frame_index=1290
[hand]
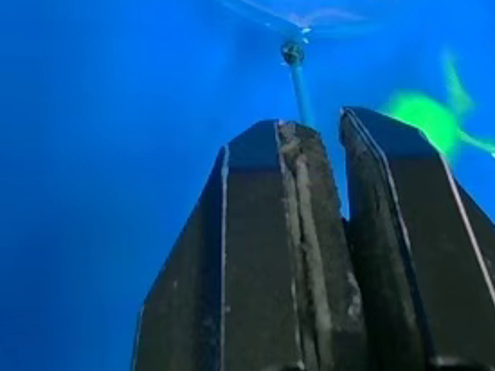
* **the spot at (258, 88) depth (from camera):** 16.1 cm.
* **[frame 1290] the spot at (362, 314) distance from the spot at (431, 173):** 1.7 cm.
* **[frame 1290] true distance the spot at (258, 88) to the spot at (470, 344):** 10.9 cm.
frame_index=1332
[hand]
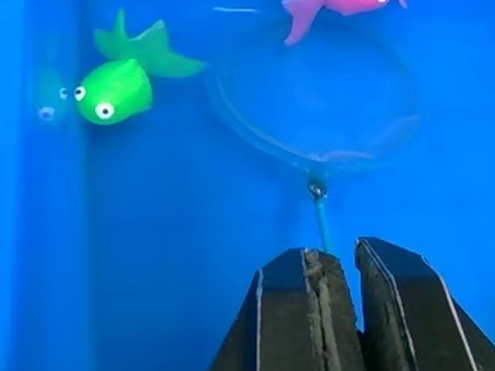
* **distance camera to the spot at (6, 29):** 11.0 cm.
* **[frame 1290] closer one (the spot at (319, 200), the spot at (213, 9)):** The spot at (319, 200).
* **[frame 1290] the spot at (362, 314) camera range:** 6.5 cm.
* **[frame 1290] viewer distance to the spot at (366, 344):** 6.4 cm.
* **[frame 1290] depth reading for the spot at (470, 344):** 5.9 cm.
